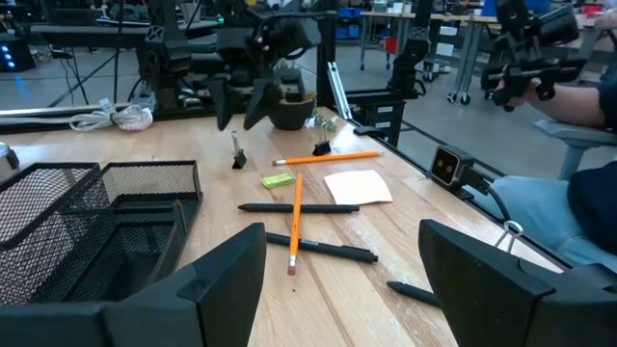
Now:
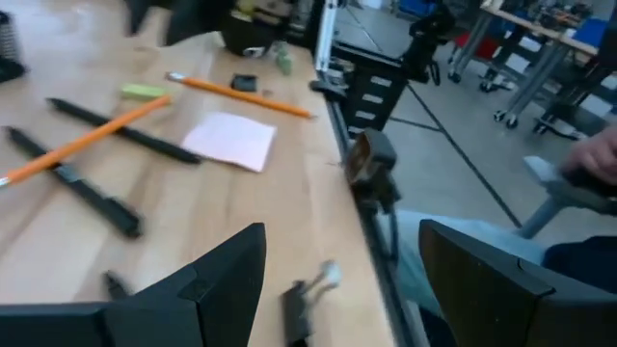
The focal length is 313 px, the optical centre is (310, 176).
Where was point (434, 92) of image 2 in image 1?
hidden
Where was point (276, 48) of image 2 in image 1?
[313, 115]
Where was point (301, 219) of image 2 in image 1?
[441, 218]
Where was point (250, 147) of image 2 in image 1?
[373, 188]
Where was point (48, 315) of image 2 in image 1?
on the gripper
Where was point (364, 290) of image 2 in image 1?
[511, 242]
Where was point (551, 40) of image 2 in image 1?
[465, 22]
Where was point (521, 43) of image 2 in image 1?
[440, 32]
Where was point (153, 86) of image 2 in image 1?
[276, 173]
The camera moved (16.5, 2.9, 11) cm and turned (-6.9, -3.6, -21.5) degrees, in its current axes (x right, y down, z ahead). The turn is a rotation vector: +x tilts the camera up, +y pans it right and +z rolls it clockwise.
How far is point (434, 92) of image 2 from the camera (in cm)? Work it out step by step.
In image 1: hidden, so can't triangulate
Estimated depth ≈ 409.9 cm
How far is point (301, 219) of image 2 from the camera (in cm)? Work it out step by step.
In image 1: (441, 218)
Lens distortion: small
Corrected for the turn = (441, 218) rotated by (6.9, 3.6, 21.5) degrees = (444, 231)
Disparity in x = 444 - 301 = 143 px
Pixels from centre = 444 - 310 = 134 px
Depth = (focal length * move right - pixels from centre * move ahead) / disparity = (313 * 16.5 - 134 * 11) / 143 = (5164.5 - 1474) / 143 = 3690.5 / 143 = 25.8 cm
